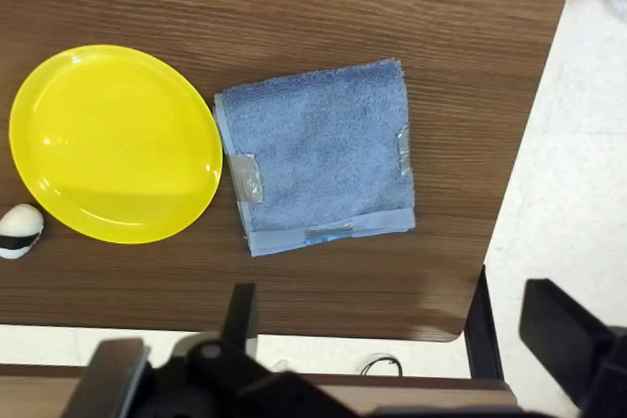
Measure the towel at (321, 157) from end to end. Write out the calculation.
True size ≈ 16.4 cm
Edges: (231, 172), (407, 143)
Size in the image = √((407 − 231)² + (172 − 143)²) = 178 px
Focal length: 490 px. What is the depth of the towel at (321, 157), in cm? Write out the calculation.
Depth = focal length × true size ÷ size in the image = 490 × 16.4 ÷ 178 = 45.1 cm
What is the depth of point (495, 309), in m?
1.41
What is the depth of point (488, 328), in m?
0.51
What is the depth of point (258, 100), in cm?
42.6
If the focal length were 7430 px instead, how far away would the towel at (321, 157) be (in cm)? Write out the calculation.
Depth = focal length × true size ÷ size in the image = 7430 × 16.4 ÷ 178 = 684.6 cm
